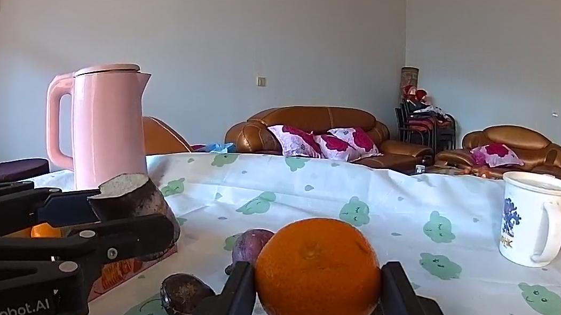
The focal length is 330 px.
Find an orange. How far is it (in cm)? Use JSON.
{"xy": [316, 271], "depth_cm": 10.4}
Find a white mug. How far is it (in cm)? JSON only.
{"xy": [538, 201], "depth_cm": 29.4}
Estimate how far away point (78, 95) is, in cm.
41.7
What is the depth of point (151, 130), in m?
1.46
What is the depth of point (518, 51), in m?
3.38
